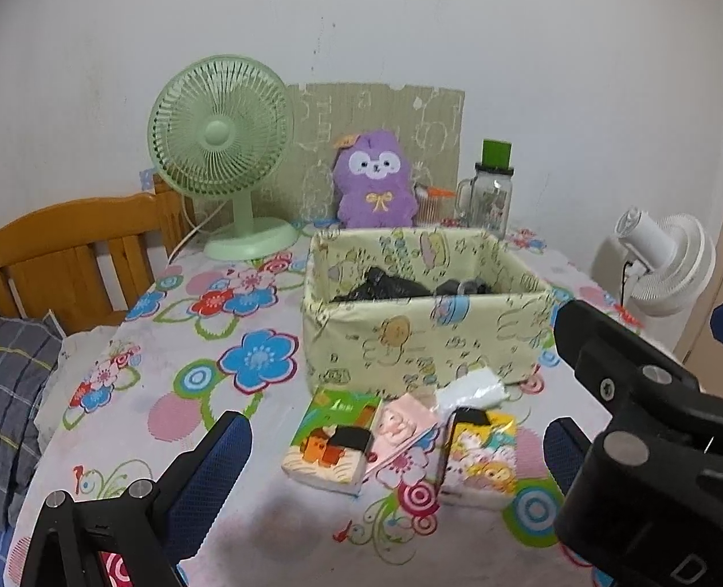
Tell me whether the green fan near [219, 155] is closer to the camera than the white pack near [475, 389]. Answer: nope
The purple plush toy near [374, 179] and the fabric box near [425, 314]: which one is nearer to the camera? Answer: the fabric box
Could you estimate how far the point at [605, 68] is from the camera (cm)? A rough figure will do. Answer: approx. 56 centimeters
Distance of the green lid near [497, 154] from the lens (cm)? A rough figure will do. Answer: approx. 55 centimeters
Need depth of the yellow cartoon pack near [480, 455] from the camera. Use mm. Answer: approx. 208 millimeters
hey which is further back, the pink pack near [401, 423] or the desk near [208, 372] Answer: the desk
